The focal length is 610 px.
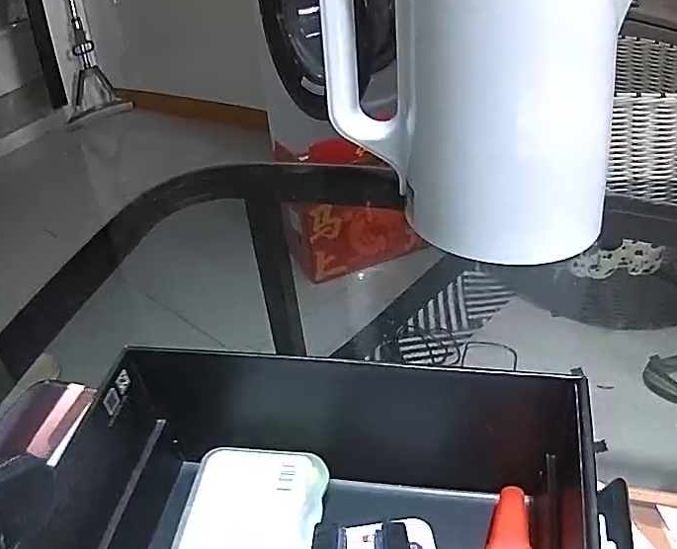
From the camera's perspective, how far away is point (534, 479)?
0.223 meters

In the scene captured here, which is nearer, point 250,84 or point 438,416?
point 438,416

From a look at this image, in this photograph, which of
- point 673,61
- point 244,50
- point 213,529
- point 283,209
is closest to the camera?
point 213,529

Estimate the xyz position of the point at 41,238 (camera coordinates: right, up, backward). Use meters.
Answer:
(-0.794, 0.126, -1.497)

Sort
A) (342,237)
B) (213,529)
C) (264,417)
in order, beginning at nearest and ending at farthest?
1. (213,529)
2. (264,417)
3. (342,237)

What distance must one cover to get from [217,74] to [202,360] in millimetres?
1801

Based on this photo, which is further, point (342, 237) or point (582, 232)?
point (342, 237)

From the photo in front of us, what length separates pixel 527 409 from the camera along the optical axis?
204 millimetres

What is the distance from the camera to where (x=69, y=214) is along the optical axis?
158.0cm

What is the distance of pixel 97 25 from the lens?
217.9 centimetres

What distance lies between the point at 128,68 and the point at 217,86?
1.922 feet

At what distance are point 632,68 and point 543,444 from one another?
40.16 inches

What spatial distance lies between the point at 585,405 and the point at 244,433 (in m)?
0.137

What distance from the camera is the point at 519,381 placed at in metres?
0.198

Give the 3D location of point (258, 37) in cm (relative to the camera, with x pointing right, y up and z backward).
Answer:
(-21.9, 66.5, -158.3)

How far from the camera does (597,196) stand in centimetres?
38.5

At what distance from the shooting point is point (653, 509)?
22.2 cm

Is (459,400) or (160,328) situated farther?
(160,328)

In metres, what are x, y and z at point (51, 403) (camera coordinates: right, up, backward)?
(-0.165, -0.068, -0.314)

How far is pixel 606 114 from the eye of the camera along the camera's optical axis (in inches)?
13.86

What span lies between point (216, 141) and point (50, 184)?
55.5 cm

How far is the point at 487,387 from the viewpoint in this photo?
0.203 meters

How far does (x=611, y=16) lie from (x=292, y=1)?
3.708ft
